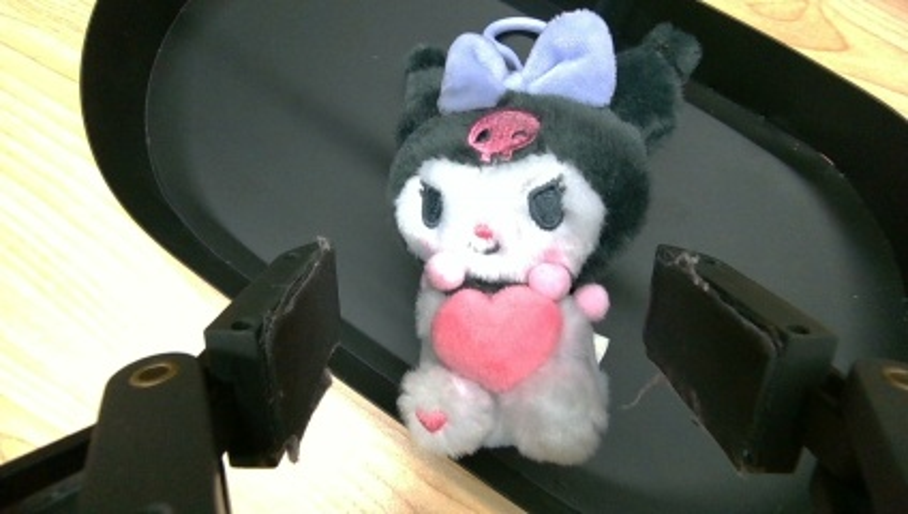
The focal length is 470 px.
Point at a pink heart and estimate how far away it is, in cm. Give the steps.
Pixel: (495, 330)
Endpoints: (445, 304), (547, 359)
Size in pixels = √((547 − 445)² + (359 − 304)²) = 116 px
Real size ≈ 2.8 cm
Distance = focal length × real size / size in pixels = 470 × 2.8 / 116 = 11.3 cm
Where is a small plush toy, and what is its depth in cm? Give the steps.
Pixel: (519, 187)
Endpoints: (394, 209), (617, 252)
Size in pixels = √((617 − 394)² + (252 − 209)²) = 227 px
Real size ≈ 6.2 cm
Distance = focal length × real size / size in pixels = 470 × 6.2 / 227 = 12.8 cm
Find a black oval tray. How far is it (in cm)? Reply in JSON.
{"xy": [245, 91], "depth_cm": 18.0}
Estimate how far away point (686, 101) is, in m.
0.17
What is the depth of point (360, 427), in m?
0.16
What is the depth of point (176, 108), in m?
0.18
